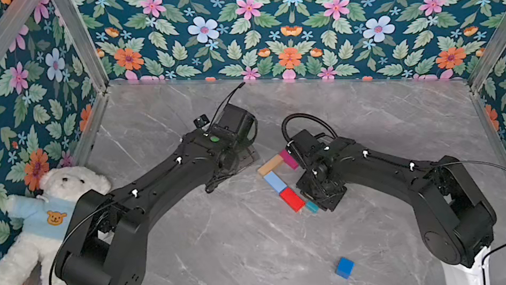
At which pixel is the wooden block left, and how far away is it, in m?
(263, 171), 1.014 m
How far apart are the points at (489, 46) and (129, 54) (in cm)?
107.4
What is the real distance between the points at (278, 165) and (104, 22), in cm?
62.8
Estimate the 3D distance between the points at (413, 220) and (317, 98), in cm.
66.9
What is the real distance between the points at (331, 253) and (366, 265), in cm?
8.0
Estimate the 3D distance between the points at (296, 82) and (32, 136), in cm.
74.3
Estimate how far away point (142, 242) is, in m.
0.477
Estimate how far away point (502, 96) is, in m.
1.137
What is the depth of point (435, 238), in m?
0.535
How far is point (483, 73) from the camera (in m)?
1.217
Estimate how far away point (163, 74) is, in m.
1.245
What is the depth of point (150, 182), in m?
0.535
